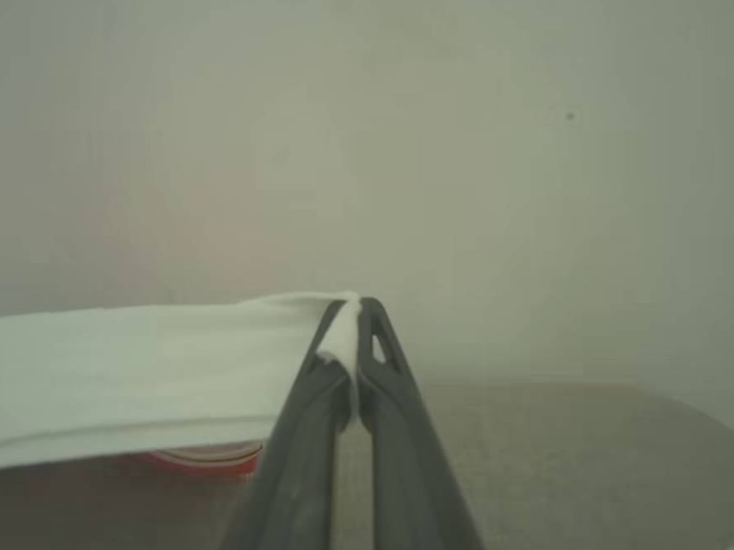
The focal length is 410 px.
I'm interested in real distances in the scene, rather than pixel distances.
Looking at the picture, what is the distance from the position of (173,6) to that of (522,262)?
393 millimetres

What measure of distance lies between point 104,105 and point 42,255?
0.164 metres

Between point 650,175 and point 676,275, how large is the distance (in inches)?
4.46

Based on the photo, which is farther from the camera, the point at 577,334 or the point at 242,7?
the point at 577,334

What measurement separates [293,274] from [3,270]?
0.968 ft

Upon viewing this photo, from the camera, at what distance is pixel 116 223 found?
1.320 feet

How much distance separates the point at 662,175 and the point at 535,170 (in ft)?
0.411

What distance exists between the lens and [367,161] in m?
0.391

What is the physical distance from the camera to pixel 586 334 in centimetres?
44.1

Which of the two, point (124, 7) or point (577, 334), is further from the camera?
point (577, 334)

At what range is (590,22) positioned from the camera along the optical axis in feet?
1.171

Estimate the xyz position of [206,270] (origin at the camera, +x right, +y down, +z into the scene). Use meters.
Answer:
(-0.163, -0.005, 0.417)

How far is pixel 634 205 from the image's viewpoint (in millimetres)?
402

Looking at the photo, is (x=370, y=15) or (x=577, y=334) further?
(x=577, y=334)

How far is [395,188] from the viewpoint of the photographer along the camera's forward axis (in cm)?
39.9

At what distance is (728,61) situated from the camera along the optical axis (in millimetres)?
362

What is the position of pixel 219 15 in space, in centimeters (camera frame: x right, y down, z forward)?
(-12.5, -22.0, 35.7)

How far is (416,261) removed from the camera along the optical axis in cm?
41.9

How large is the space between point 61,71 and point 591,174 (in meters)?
0.493

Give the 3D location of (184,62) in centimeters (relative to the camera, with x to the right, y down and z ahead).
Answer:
(-15.9, -18.5, 36.6)

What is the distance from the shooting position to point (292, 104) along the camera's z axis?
0.376 m
